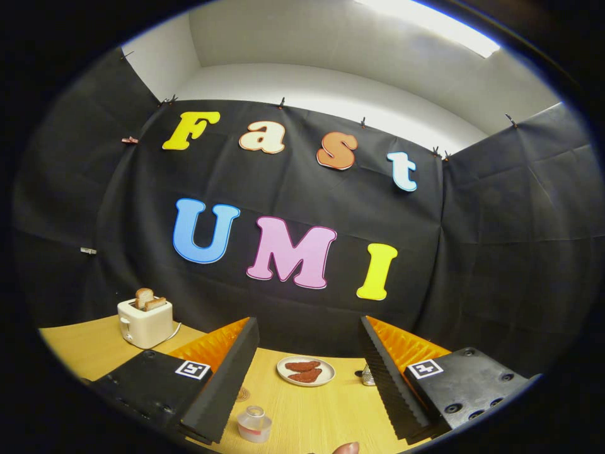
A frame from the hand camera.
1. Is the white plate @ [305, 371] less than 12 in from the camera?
No.
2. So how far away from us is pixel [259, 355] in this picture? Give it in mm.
624 mm.
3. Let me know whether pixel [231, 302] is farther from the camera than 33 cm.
Yes.
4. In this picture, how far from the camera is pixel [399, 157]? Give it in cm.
100.3 cm.
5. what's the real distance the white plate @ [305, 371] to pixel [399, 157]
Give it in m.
1.230 m.
